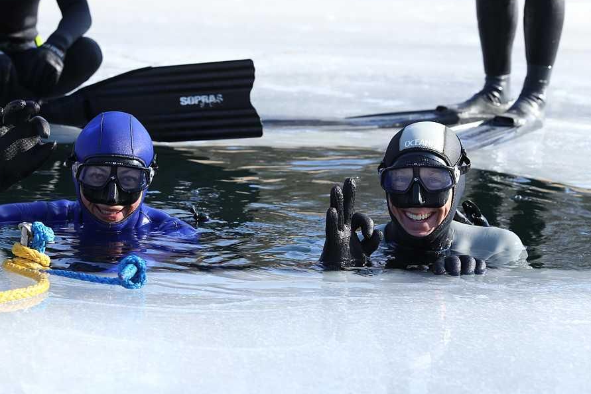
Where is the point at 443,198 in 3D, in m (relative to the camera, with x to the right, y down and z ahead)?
(0.49, 0.01, 6.47)

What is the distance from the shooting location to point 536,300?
544cm

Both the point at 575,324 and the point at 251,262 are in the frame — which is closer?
the point at 575,324

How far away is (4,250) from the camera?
6587mm

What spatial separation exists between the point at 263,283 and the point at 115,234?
53.0 inches

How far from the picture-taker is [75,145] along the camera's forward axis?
7165 millimetres

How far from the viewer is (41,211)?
7419 millimetres

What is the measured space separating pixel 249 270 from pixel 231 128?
404cm

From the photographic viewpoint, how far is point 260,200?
8.73m

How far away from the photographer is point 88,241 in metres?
7.06

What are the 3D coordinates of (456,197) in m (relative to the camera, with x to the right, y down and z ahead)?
(0.55, 0.00, 6.67)

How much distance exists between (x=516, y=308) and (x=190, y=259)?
177 cm

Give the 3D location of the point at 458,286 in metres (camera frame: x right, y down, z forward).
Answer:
(0.49, 0.27, 5.83)

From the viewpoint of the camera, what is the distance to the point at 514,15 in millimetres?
11477

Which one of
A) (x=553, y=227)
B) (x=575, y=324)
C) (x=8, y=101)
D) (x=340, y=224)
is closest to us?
(x=575, y=324)

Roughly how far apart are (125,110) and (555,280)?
4722 millimetres

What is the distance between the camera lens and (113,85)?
1042 centimetres

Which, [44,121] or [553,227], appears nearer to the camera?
[44,121]

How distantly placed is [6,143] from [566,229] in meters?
2.58

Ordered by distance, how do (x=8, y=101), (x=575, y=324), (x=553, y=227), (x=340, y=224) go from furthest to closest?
1. (x=8, y=101)
2. (x=553, y=227)
3. (x=340, y=224)
4. (x=575, y=324)

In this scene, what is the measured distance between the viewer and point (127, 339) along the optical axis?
4562mm

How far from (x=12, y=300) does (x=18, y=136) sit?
158cm

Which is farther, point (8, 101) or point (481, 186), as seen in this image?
point (8, 101)
